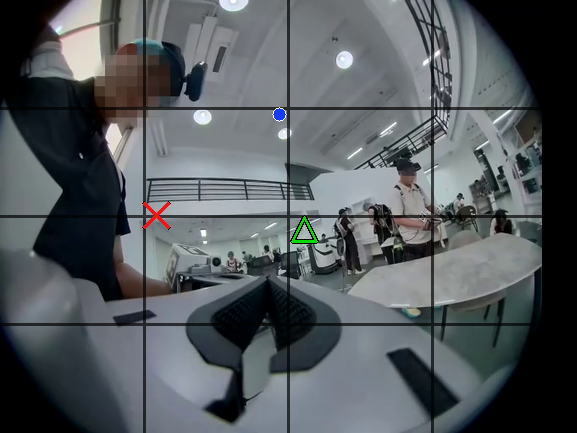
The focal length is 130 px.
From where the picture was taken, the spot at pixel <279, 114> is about 3.91 m away.
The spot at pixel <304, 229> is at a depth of 4.76 m.
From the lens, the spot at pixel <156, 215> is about 2.61 m away.
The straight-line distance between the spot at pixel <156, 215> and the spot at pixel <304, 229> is 4.78 m.
